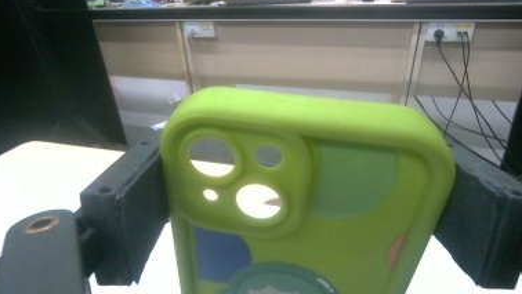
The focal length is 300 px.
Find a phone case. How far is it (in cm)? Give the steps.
Position in the image: (305, 220)
Endpoints: (167, 190), (450, 190)
Size in the image = 450 - 167 = 283 px
True size ~ 7.6 cm
Depth = focal length * true size / size in the image = 300 * 7.6 / 283 = 8.1 cm
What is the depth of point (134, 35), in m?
1.716
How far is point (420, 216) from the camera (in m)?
0.078
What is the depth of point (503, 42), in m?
1.276
